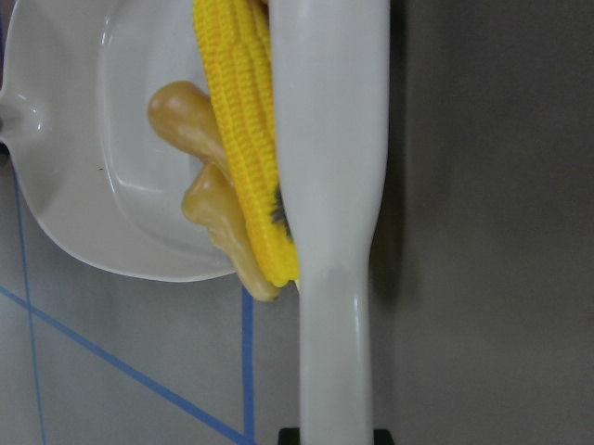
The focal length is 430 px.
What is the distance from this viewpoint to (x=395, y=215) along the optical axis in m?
0.208

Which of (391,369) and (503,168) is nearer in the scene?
(503,168)

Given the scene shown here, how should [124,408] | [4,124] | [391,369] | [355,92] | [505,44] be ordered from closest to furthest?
[355,92], [505,44], [391,369], [4,124], [124,408]

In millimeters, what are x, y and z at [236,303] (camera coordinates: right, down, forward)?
(-42, 56, 291)

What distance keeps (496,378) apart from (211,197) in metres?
0.152

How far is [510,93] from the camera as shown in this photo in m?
0.170

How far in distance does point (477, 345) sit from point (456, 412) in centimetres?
3.7

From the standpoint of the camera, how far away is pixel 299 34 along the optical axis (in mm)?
129

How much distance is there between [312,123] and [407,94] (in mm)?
84

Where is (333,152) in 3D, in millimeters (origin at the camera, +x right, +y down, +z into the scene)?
(11, -21, 132)

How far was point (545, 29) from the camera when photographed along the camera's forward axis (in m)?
0.159

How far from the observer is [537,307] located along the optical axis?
0.571ft

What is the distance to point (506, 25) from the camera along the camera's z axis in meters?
0.167

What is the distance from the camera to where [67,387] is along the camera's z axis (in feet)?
1.653

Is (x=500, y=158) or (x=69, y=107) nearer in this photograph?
(x=500, y=158)

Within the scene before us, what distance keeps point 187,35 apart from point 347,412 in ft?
0.794

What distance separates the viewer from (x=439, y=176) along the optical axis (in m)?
0.192

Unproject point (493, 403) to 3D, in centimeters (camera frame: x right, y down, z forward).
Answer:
(8.7, 8.1, 19.0)

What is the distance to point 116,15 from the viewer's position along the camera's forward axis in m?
0.314

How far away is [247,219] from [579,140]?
132mm

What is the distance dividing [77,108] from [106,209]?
88 mm

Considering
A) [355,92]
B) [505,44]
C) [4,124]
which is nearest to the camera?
[355,92]

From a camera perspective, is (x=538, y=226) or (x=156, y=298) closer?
(x=538, y=226)
